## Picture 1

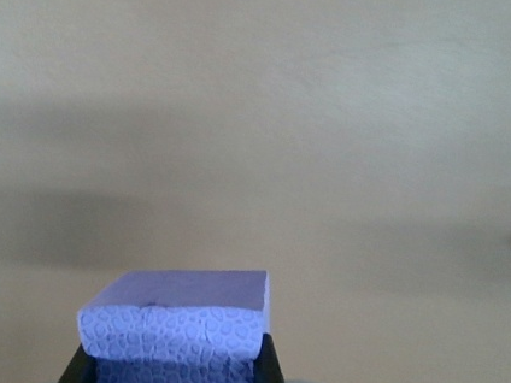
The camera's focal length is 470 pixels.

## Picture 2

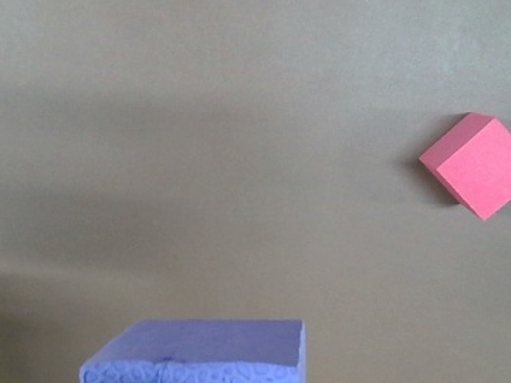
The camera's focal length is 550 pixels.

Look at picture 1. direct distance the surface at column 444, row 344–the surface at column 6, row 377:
0.403 m
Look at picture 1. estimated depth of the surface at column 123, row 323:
0.134 m
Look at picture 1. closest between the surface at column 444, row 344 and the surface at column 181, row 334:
The surface at column 181, row 334
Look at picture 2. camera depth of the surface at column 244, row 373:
0.133 m
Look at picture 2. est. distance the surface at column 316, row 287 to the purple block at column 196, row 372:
0.400 m
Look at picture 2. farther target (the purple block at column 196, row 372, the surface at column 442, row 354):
The surface at column 442, row 354
